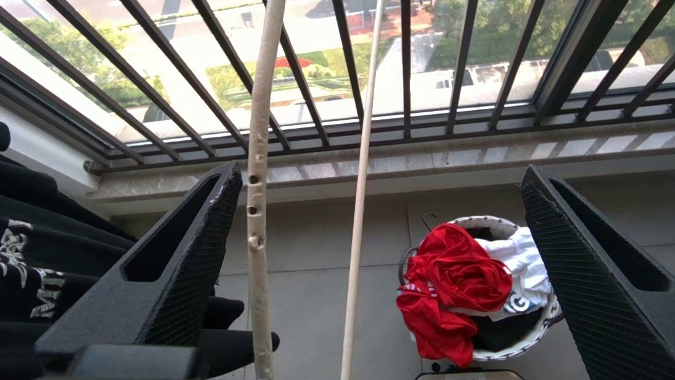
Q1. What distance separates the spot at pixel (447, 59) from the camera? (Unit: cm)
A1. around 91.1cm

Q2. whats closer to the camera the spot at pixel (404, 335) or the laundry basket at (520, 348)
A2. the laundry basket at (520, 348)

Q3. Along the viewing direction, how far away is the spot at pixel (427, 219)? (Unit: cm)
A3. around 139.5cm

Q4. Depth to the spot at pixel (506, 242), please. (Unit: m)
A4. around 0.987m

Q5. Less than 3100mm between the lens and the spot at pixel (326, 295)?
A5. yes

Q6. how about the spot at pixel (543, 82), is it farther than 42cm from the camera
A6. yes

